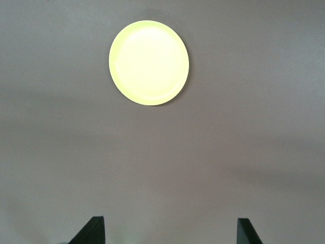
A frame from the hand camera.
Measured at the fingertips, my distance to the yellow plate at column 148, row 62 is 44.5 cm.
